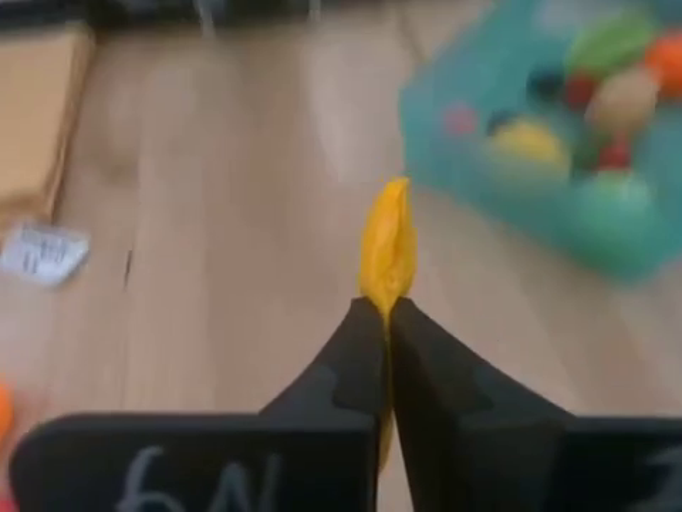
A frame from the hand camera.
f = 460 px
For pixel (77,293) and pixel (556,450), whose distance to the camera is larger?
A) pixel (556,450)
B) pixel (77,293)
B

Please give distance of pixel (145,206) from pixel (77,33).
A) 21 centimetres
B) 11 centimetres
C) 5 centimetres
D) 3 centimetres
A

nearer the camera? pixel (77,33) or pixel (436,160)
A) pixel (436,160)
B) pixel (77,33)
A

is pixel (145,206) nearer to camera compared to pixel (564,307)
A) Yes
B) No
B

